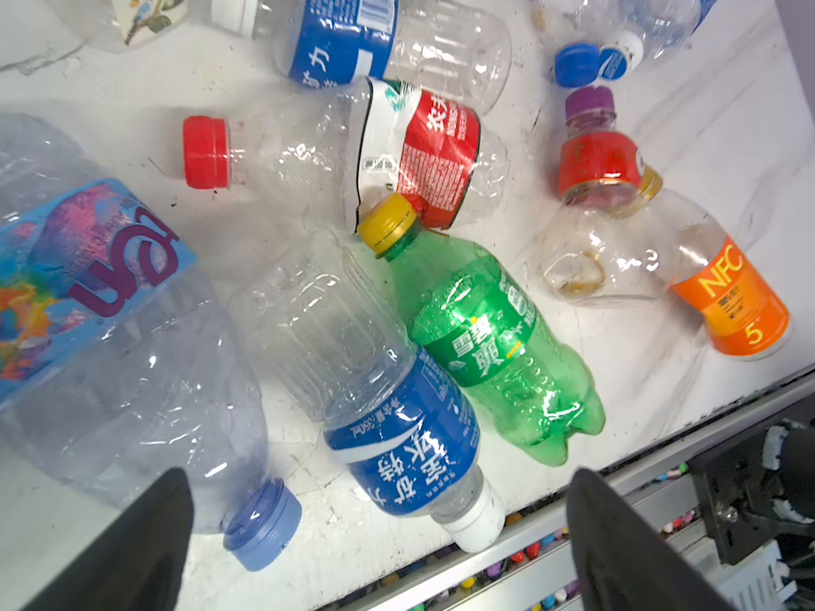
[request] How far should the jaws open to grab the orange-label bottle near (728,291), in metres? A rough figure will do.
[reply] 0.05
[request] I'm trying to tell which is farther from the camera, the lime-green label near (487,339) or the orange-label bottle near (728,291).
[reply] orange-label bottle
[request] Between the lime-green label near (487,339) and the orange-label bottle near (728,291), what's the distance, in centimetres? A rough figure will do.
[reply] 21
